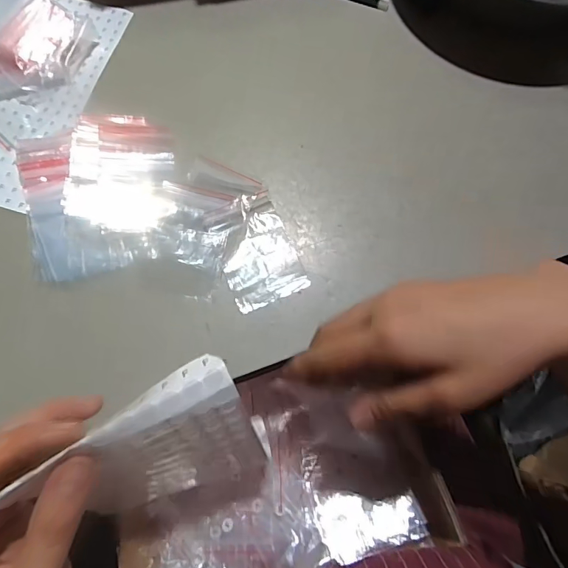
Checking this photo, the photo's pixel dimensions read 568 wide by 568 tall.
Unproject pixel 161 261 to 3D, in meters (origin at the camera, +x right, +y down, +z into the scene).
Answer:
(-0.098, -0.019, 0.325)

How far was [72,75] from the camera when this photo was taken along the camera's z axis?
14.47 inches

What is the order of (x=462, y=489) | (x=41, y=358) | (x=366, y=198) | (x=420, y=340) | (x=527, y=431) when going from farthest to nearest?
1. (x=527, y=431)
2. (x=462, y=489)
3. (x=366, y=198)
4. (x=41, y=358)
5. (x=420, y=340)

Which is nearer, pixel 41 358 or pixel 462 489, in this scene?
pixel 41 358

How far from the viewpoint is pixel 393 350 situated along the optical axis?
0.226m

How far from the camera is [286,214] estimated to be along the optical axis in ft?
1.125

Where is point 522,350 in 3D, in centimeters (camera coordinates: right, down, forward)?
(11.6, 3.1, 21.2)

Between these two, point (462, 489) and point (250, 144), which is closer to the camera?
point (250, 144)

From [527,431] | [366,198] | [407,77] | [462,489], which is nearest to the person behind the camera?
[366,198]

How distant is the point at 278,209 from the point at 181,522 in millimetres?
286

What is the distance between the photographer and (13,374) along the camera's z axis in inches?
11.71

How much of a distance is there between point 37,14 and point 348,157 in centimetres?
31.3

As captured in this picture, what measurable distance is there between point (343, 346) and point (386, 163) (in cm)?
19.8

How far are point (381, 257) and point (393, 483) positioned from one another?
189mm

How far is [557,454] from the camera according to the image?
0.679 meters

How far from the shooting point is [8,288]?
307mm

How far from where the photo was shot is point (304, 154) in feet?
1.187

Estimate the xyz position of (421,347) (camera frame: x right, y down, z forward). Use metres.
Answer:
(0.070, 0.031, 0.218)

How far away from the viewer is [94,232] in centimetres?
31.9

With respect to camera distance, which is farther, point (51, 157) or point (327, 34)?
point (327, 34)

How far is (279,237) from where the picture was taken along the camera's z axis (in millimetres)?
337

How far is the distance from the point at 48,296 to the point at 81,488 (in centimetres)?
16.0

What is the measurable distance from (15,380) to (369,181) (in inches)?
12.62
